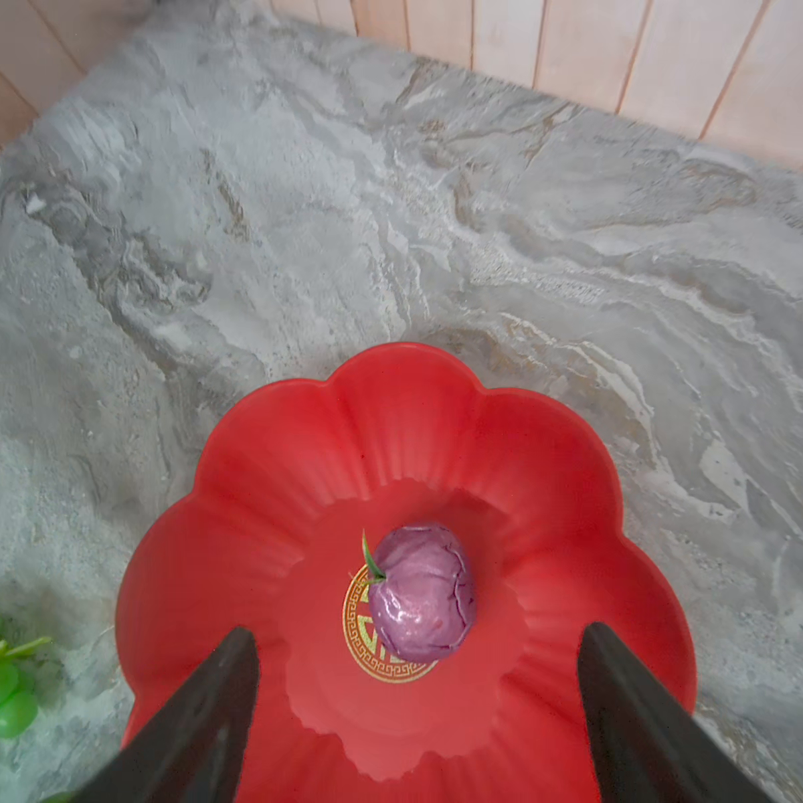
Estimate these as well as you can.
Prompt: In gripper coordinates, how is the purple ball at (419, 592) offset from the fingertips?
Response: 0.005 m right; 0.073 m down; 0.077 m forward

